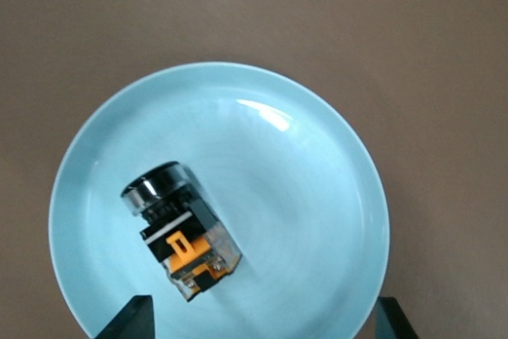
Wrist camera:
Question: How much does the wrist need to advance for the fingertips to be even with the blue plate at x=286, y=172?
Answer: about 5.7 centimetres

